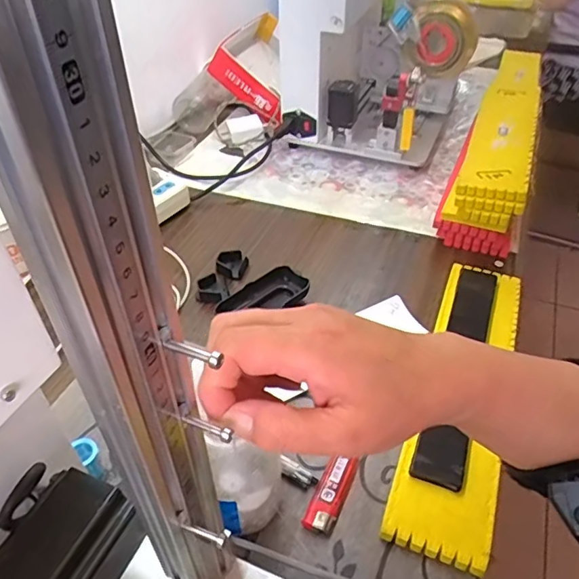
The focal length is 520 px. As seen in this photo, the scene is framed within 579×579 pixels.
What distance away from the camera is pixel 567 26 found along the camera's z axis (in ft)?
4.81

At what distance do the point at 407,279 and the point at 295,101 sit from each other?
370 mm

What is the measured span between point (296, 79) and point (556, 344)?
1198 mm

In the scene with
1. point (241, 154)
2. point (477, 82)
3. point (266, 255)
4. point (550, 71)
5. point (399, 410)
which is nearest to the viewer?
point (399, 410)

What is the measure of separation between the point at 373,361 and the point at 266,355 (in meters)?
0.05

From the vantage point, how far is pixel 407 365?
255 mm

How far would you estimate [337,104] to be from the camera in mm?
816

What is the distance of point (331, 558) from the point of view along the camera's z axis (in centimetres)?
40.1

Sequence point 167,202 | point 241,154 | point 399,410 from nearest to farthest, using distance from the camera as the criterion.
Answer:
1. point 399,410
2. point 167,202
3. point 241,154

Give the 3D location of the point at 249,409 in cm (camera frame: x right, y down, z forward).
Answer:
(-1.9, 5.6, 24.4)

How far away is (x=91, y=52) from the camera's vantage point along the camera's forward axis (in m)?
0.13

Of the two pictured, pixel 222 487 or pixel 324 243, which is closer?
pixel 222 487

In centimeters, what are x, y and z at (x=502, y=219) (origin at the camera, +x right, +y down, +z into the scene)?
(25.9, -8.5, 63.4)

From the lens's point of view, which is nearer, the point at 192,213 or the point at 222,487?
the point at 222,487

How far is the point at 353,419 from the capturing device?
0.792ft

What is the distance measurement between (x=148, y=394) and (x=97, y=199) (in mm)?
86

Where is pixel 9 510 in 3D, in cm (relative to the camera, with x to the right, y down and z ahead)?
(-16.0, 12.6, 29.8)

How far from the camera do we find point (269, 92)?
0.90m

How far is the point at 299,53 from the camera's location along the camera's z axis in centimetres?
78.6

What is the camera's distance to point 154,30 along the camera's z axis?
34.26 inches

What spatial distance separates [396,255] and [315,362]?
0.46m

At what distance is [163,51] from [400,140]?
435 millimetres

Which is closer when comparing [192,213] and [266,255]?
[266,255]
